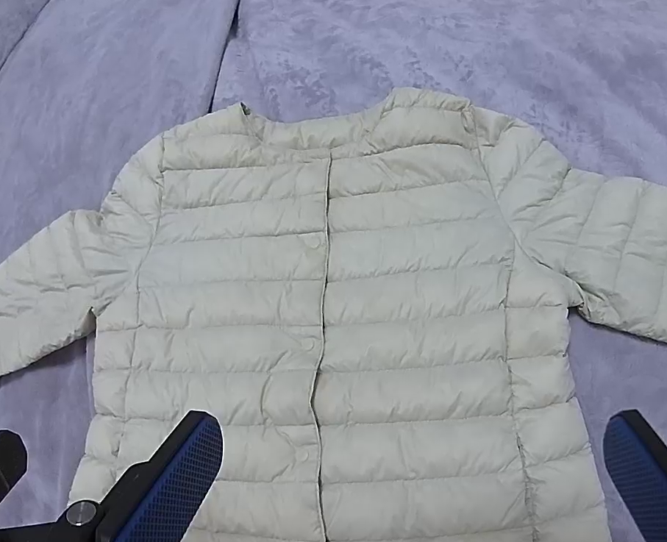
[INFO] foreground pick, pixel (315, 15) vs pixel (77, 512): Pixel (77, 512).
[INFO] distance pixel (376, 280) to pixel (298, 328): 75mm.
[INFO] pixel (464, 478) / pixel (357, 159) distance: 304mm.
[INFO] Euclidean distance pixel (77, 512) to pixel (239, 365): 286mm.
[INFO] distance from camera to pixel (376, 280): 376mm.
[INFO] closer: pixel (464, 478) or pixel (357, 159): Pixel (464, 478).
